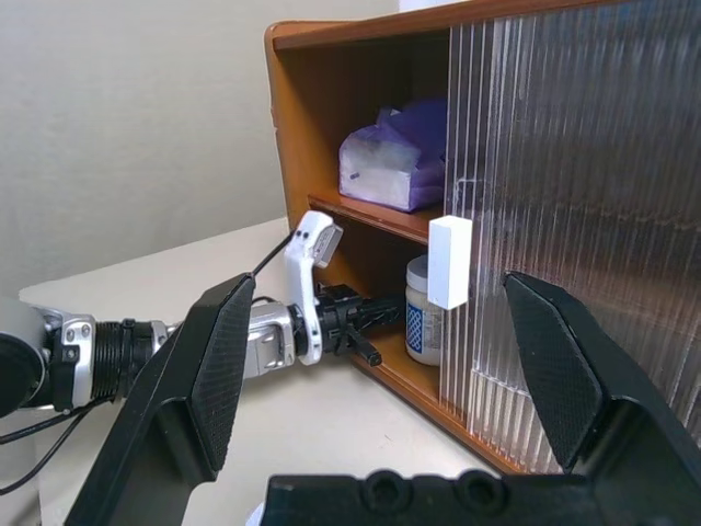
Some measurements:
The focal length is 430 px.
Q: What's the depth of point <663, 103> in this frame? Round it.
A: 17 centimetres
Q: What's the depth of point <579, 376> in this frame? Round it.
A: 7 centimetres
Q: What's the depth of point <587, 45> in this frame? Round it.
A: 19 centimetres
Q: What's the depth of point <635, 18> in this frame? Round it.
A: 17 centimetres
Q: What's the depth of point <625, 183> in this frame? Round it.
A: 19 centimetres
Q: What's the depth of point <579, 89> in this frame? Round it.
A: 19 centimetres
